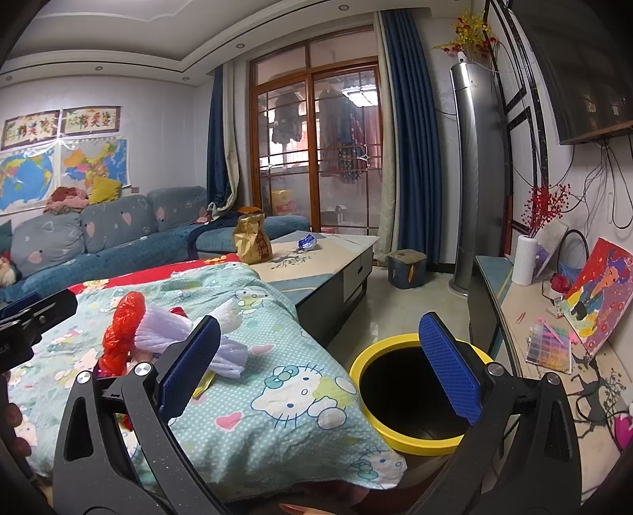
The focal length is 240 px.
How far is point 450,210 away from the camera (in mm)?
1890

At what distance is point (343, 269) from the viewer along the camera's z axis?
114.3 centimetres

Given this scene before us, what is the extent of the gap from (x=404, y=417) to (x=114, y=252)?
2331mm

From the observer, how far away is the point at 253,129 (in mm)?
2762

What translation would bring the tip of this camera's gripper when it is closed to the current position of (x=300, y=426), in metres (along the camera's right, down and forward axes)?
(-0.019, 0.151, 0.084)

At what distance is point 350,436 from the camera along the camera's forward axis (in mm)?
226

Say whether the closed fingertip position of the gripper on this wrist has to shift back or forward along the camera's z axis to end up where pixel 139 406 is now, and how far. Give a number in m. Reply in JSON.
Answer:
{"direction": "back", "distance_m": 0.085}

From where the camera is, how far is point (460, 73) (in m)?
1.210

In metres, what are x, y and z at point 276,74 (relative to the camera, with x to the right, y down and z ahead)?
(-0.504, -2.262, 2.481)

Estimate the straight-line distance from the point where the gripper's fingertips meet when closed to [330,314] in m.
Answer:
1.065

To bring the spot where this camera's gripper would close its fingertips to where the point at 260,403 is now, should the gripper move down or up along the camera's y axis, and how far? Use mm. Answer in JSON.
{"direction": "down", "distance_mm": 136}

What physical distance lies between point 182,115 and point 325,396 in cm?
394.2

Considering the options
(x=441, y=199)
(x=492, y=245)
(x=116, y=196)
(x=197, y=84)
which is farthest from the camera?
(x=197, y=84)

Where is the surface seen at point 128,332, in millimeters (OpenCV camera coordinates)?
(-238, 102, 228)

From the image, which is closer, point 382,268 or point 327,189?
point 382,268

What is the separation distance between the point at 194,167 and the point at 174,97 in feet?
3.953

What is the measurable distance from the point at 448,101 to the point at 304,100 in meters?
1.598

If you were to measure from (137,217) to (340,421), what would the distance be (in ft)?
9.561

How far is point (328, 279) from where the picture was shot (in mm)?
1027

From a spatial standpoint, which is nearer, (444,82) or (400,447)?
(400,447)

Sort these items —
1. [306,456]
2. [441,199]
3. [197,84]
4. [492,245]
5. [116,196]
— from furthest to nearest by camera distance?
[197,84] → [116,196] → [441,199] → [492,245] → [306,456]

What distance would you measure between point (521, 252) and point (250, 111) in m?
3.124

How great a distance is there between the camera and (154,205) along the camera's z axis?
2.435 meters

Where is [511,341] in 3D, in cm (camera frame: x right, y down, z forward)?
(51.5, 23.5, 45.6)

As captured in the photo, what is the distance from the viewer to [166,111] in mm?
2574

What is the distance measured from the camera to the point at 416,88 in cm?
161.6

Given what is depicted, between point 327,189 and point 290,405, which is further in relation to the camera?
point 327,189
